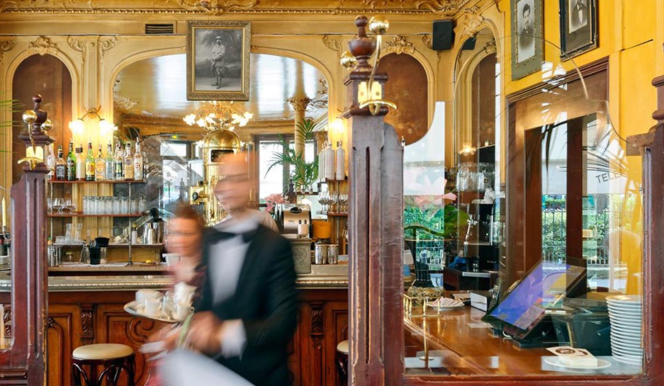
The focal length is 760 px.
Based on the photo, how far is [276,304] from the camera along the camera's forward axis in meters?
2.85

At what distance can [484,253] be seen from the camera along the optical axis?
3.57 metres

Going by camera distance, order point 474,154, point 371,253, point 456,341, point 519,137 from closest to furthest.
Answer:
point 371,253 → point 456,341 → point 519,137 → point 474,154

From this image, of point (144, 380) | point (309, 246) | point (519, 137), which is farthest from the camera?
point (519, 137)

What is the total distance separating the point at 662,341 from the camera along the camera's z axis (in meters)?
1.73

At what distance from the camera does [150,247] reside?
389 inches

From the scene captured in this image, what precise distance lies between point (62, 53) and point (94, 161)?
1337mm

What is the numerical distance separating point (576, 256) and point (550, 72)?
3614mm

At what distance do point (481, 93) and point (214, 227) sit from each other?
632 cm

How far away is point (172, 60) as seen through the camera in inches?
460

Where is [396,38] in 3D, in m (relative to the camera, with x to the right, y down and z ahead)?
(0.80, -1.88, 9.32)

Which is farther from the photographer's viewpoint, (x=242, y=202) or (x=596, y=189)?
(x=242, y=202)

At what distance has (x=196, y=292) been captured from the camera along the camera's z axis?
10.2 feet

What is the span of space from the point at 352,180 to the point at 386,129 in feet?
0.49

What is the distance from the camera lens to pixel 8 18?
9.71 metres

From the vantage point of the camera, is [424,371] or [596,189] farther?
[596,189]

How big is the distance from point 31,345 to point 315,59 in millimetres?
7135

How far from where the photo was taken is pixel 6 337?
8.89 feet

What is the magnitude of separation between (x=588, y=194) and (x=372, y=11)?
7269mm

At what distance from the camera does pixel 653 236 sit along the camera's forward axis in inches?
69.0

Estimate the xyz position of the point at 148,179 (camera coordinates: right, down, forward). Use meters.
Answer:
(-3.87, -0.28, 17.21)

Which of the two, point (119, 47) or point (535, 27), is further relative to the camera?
point (119, 47)

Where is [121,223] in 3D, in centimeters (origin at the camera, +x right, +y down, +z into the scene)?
(-265, 40, 1030)
